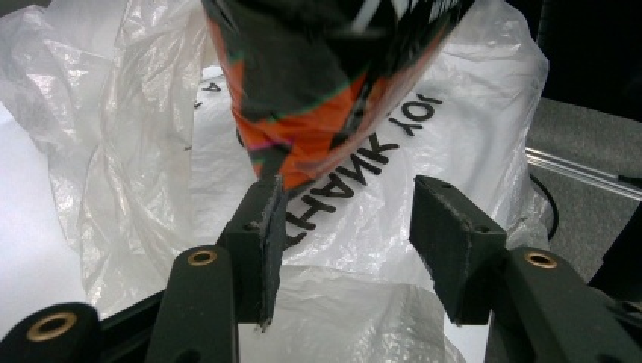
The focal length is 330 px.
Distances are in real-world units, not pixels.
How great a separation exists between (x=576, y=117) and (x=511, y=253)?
175.6cm

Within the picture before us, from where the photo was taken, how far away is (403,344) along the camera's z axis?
162mm

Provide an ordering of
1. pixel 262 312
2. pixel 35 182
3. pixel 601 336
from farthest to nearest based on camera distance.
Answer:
pixel 35 182
pixel 262 312
pixel 601 336

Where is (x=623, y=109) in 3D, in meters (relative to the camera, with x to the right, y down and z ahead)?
(1.119, -0.267, 1.209)

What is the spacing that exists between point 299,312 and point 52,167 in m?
0.211

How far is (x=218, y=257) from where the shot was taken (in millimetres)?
71

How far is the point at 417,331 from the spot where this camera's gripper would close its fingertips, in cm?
9.5

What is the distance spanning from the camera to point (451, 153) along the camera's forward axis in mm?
258

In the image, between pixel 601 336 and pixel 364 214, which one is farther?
pixel 364 214

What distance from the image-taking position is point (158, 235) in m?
0.199

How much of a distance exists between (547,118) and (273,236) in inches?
66.47

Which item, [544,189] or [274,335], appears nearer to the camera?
[274,335]

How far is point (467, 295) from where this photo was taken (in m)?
0.079

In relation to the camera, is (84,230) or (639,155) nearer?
(84,230)

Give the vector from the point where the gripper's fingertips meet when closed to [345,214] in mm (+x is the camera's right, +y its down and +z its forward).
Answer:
(7, 14, 105)

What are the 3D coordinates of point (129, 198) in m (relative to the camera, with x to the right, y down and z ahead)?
(-0.123, 0.011, 0.209)

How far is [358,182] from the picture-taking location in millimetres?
236

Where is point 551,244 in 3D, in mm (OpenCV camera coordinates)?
(721, 196, 1019)

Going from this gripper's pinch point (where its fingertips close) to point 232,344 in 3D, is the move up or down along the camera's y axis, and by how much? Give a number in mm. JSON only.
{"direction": "down", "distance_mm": 17}

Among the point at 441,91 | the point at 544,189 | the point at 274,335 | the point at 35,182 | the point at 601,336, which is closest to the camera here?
the point at 601,336

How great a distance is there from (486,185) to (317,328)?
0.159 metres

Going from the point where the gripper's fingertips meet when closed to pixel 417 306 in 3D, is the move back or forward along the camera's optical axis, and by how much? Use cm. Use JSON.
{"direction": "forward", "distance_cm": 6.0}

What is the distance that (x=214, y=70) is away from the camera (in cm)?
32.4

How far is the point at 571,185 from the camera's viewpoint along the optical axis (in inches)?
46.30

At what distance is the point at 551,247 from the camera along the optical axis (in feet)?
3.318

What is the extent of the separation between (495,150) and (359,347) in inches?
7.42

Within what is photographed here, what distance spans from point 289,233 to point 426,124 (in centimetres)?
15.3
